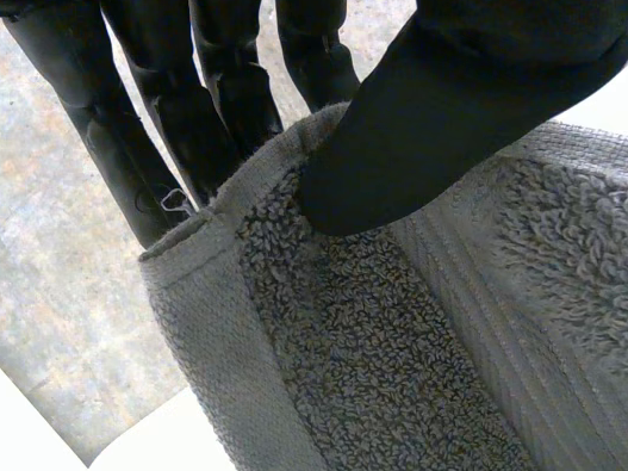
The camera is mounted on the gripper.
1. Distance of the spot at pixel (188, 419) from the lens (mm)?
Roughly 623 mm.
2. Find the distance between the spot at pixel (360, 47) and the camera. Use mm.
Close to 771 mm.
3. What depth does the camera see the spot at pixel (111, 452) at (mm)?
657 mm, roughly.
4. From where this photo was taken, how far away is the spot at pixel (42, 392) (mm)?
The spot at pixel (42, 392) sits about 660 mm away.
